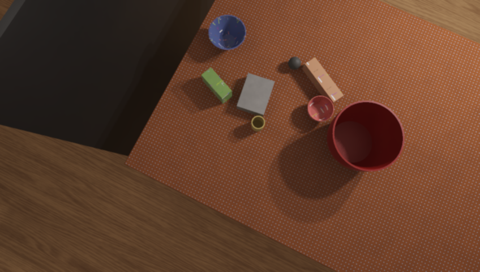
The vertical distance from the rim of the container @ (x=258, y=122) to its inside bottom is 42 millimeters.
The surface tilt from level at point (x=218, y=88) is 1 degree.
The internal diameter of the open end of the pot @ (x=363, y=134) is 196 millimeters.
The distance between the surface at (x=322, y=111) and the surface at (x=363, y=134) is 152 millimeters.
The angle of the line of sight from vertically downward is 9 degrees.
